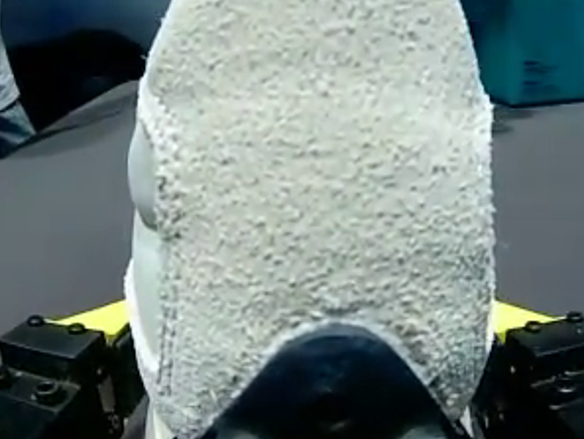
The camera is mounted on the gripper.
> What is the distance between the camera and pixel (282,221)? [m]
About 0.059 meters.
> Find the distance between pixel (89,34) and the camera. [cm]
It's about 226.3 centimeters away.
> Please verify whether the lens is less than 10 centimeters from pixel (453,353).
Yes
